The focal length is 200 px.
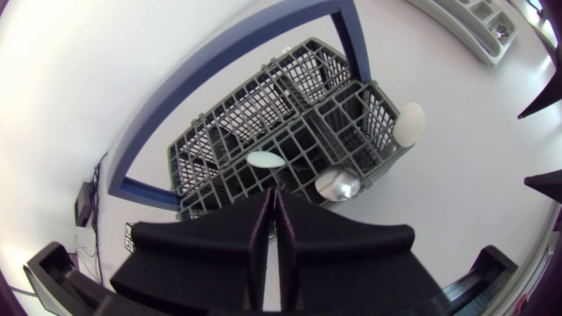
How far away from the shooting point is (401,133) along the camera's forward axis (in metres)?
0.113

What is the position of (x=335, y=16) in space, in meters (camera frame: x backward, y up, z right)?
(-0.092, 0.072, 0.035)

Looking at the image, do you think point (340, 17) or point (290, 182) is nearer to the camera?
point (340, 17)

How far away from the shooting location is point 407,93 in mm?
240

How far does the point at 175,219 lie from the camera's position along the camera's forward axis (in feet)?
1.099

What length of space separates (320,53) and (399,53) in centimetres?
19.4

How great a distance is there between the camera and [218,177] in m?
0.173

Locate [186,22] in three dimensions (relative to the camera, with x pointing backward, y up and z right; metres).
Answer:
(-0.441, 0.335, -0.238)

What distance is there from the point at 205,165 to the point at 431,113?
0.992 feet

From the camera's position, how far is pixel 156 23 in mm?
395

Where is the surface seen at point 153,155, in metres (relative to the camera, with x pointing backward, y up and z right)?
(-0.424, -0.031, -0.291)

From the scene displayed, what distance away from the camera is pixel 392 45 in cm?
27.1

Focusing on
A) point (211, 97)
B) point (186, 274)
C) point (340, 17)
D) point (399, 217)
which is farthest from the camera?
point (211, 97)

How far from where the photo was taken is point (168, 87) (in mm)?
87

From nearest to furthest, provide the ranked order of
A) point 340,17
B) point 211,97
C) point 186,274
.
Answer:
1. point 186,274
2. point 340,17
3. point 211,97

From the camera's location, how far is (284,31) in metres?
0.083

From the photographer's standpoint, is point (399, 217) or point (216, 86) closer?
point (399, 217)

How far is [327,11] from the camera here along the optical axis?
0.082 meters

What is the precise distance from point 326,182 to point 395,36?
0.326 m

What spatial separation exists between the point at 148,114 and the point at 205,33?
1.735ft

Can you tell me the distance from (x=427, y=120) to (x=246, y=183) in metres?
0.253

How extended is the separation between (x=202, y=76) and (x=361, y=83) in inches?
4.89

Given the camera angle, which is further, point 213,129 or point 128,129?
point 213,129
